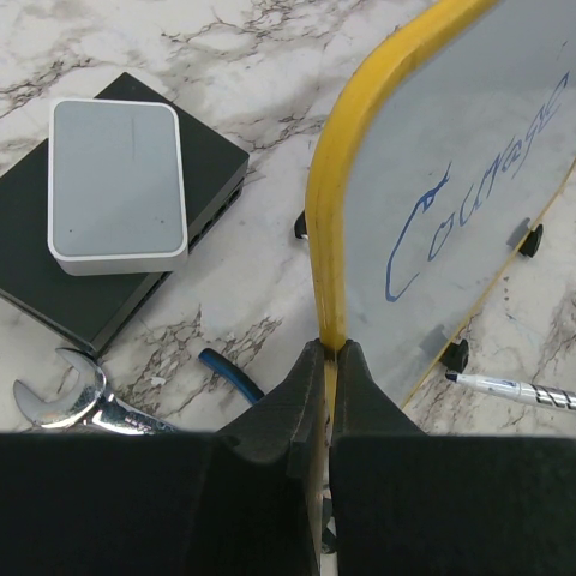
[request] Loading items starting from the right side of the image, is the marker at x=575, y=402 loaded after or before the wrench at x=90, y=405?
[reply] before
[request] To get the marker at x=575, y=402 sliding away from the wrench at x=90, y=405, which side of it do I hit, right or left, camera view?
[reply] left
